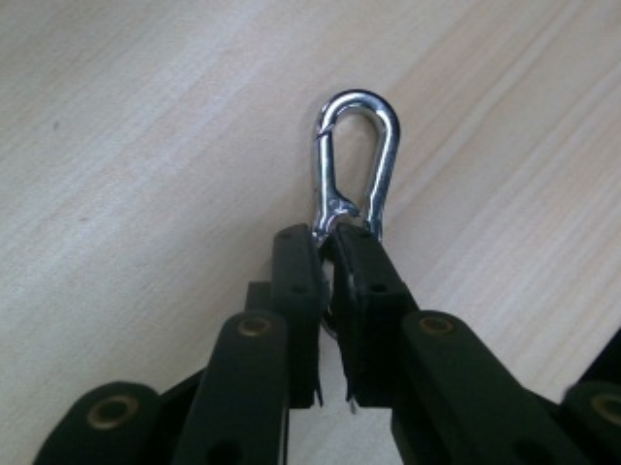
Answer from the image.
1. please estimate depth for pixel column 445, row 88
Approximately 12.8 centimeters.
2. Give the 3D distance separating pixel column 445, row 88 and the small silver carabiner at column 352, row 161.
Approximately 3.7 centimeters.
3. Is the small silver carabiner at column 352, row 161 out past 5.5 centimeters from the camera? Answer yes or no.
Yes.
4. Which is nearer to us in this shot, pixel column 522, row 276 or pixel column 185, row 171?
Pixel column 185, row 171.
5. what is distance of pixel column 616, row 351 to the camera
Approximately 14.3 centimeters.
